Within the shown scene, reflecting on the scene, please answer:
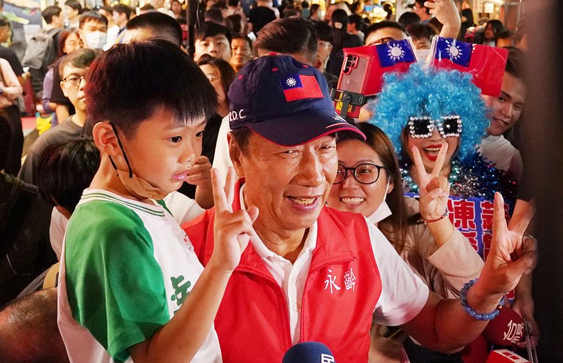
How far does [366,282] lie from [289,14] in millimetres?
13836

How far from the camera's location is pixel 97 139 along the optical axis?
1.46 metres

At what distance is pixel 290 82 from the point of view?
5.57ft

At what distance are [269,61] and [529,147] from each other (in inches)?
36.5

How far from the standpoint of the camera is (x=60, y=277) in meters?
1.41

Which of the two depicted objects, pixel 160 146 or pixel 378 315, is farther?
pixel 378 315

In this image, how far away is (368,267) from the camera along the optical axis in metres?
1.85

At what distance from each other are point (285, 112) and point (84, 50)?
113 inches

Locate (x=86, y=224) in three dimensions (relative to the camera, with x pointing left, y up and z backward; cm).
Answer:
(39, -9, -134)

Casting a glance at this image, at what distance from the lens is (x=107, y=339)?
1.29 meters

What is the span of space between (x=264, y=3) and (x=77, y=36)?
945 centimetres

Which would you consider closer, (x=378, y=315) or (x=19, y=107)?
(x=378, y=315)

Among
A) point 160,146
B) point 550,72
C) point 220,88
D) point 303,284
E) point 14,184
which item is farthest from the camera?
point 220,88

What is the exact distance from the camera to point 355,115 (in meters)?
3.42

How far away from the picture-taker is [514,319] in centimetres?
231

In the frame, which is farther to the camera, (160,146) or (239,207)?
(239,207)

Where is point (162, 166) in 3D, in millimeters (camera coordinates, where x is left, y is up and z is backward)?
(259, 33, -1459)

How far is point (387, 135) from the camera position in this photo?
113 inches

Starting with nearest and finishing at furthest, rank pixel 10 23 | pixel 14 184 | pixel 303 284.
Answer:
pixel 303 284 → pixel 14 184 → pixel 10 23

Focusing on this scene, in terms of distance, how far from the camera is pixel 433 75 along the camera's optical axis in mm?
2964

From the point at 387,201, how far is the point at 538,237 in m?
1.60

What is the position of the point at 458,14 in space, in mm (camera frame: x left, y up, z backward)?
(-1036, 977, -3872)

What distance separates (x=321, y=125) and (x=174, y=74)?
0.38m
